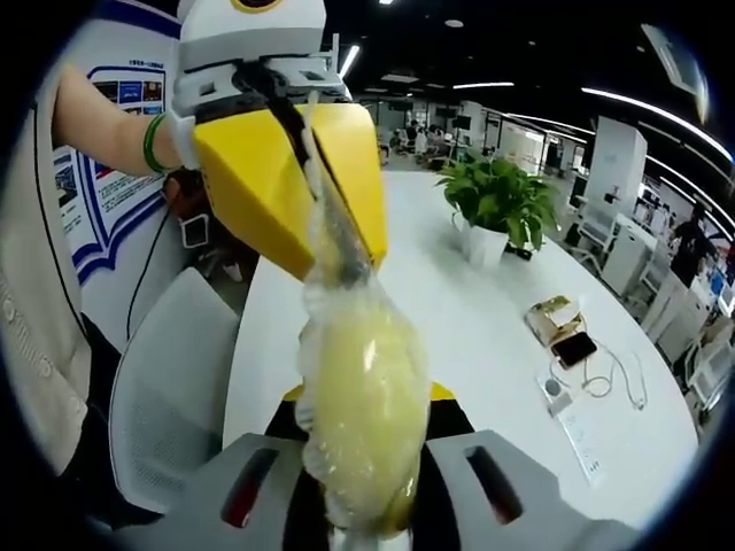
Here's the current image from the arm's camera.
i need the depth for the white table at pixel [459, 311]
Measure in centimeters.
Approximately 53.1 cm.
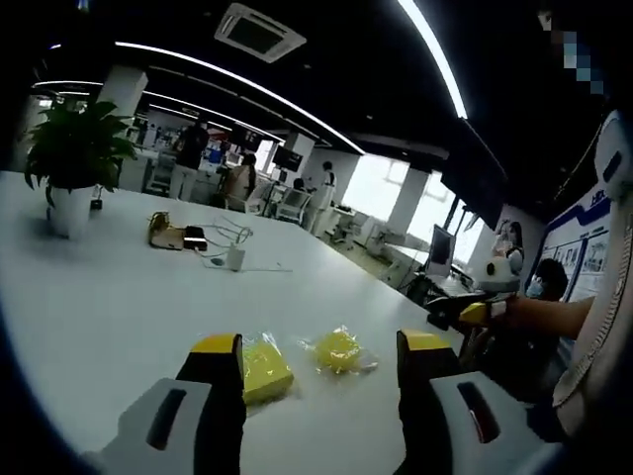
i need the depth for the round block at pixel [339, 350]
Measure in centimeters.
Approximately 33.3 cm.
